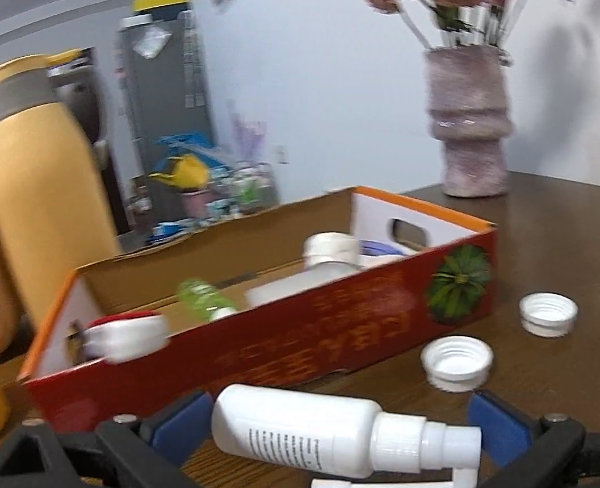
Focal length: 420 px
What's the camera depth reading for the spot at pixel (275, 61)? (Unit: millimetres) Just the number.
1726
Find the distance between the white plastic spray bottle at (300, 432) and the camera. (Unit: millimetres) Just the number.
127
